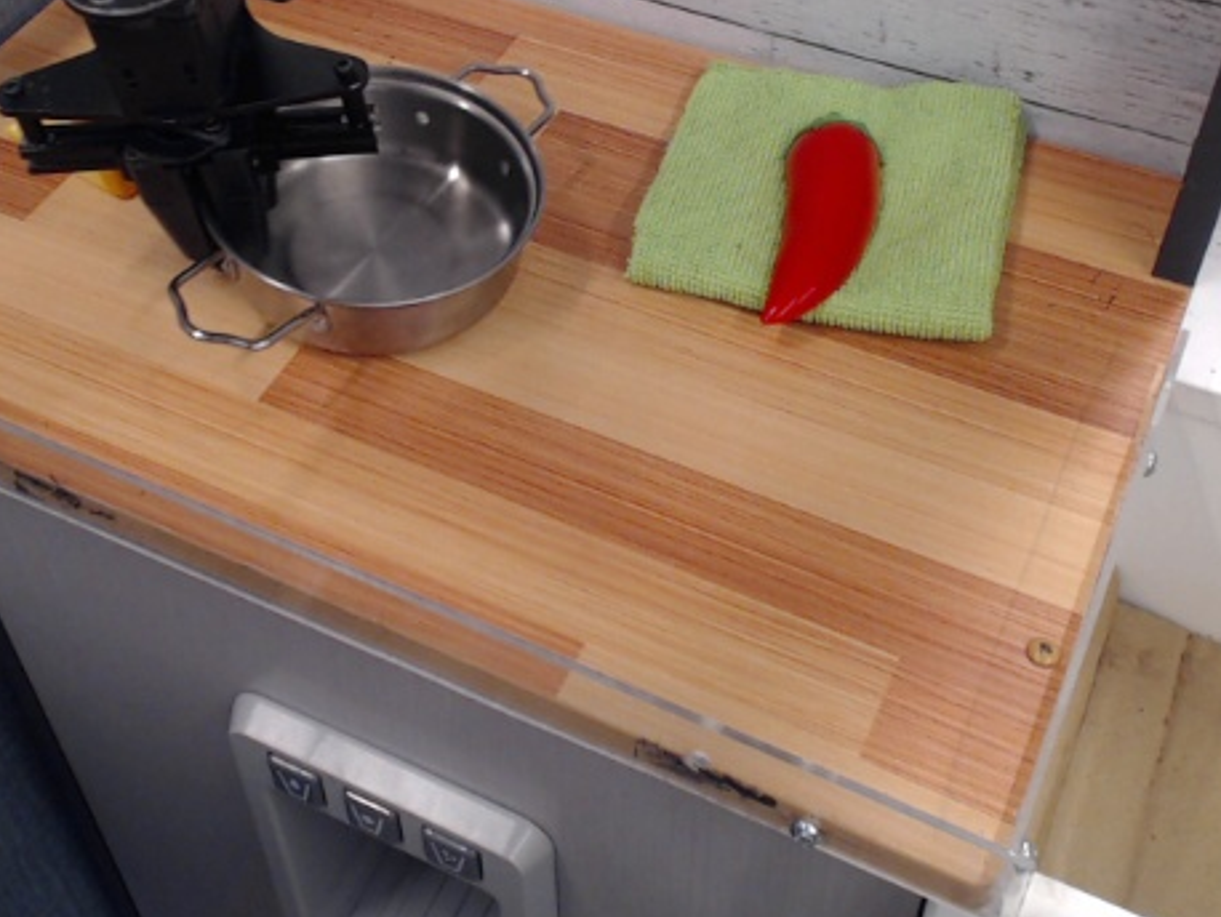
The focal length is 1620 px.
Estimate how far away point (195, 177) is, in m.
0.482
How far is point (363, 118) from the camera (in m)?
0.457
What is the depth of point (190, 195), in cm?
47.5
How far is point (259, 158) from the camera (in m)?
0.454
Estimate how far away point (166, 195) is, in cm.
46.1
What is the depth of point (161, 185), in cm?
45.7
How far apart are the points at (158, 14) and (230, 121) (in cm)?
5.4
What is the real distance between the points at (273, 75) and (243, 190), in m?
0.036
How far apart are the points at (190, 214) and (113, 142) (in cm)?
3.1
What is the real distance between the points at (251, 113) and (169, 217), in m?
0.043
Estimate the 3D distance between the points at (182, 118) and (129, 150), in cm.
2.4
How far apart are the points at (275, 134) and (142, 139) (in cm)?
3.7
